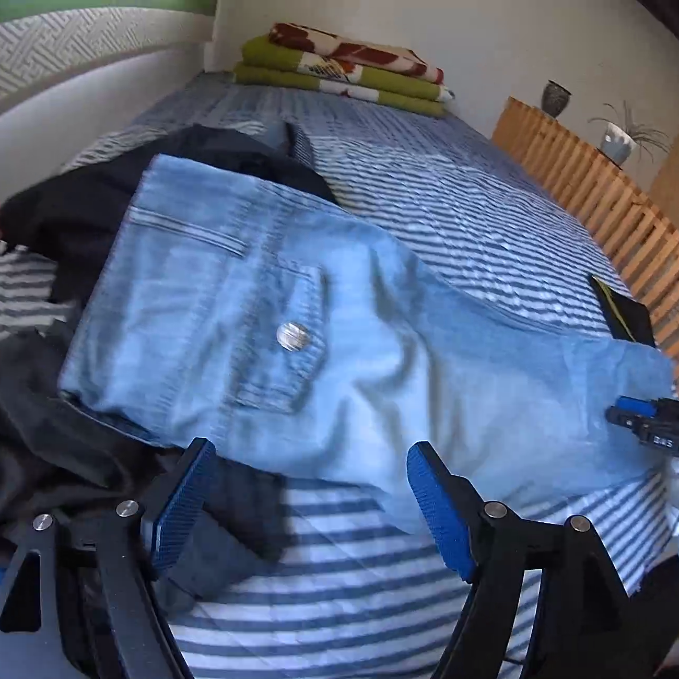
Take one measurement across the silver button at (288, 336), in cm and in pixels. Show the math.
Physical size ≈ 2.6 cm
Opposite edges: (276, 336), (311, 336)
Size in pixels = 311 - 276 = 35 px
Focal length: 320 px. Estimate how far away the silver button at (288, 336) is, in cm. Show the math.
Depth = focal length · physical size / size in pixels = 320 · 2.6 / 35 = 23.8 cm
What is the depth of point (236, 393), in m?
0.21
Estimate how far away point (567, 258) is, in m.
0.52
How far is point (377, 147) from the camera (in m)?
0.61
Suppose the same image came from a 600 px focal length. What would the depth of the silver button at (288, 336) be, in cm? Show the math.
Depth = focal length · physical size / size in pixels = 600 · 2.6 / 35 = 44.6 cm
